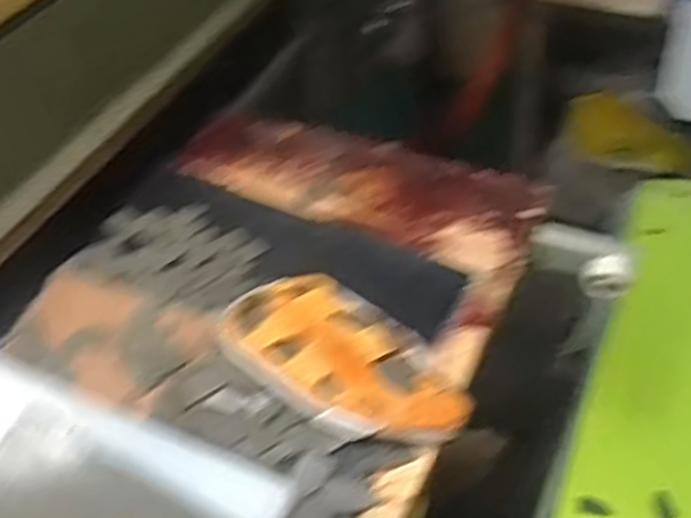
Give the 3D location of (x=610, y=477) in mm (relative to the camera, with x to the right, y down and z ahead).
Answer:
(304, 251, 928)

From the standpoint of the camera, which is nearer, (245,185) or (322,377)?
(322,377)

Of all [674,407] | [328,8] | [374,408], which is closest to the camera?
[374,408]

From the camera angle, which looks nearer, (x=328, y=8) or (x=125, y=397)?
(x=125, y=397)

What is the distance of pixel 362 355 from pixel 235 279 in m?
0.165

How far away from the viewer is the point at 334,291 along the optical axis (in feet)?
2.334

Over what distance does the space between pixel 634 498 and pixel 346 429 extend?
45.4cm

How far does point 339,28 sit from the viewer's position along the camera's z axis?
3.719 feet

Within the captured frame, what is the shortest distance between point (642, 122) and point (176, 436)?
1.338m

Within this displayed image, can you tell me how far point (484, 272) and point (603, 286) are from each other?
136mm

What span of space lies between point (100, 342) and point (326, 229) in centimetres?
23.7

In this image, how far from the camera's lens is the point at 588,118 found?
1.731 m

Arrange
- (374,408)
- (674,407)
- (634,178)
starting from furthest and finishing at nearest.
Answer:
(634,178) → (674,407) → (374,408)

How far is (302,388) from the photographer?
0.643 metres

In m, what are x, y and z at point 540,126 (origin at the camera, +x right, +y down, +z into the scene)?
(0.421, -0.286, 1.752)

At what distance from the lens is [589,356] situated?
1112 millimetres

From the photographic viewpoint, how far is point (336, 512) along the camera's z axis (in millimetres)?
595

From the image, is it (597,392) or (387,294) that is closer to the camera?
(387,294)

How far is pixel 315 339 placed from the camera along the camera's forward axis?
26.26 inches

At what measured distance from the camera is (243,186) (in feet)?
2.847

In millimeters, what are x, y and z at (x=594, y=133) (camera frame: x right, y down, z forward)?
(539, -272, 1749)

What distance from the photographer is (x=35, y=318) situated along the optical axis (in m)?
0.737

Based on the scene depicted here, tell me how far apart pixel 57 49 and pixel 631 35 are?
3.735 feet
